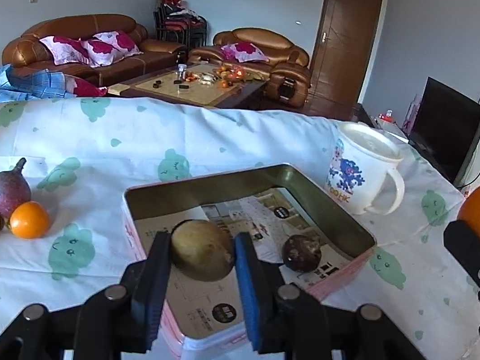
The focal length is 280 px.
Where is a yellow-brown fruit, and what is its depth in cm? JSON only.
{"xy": [200, 255], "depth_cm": 10.6}
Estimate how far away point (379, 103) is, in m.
3.034
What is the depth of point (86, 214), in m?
0.267
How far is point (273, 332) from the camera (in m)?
0.064
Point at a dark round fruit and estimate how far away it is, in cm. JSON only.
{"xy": [301, 253], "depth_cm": 22.9}
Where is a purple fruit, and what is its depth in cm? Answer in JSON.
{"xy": [9, 188], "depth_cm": 21.9}
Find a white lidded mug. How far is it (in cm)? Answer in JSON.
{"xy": [364, 176], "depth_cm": 29.1}
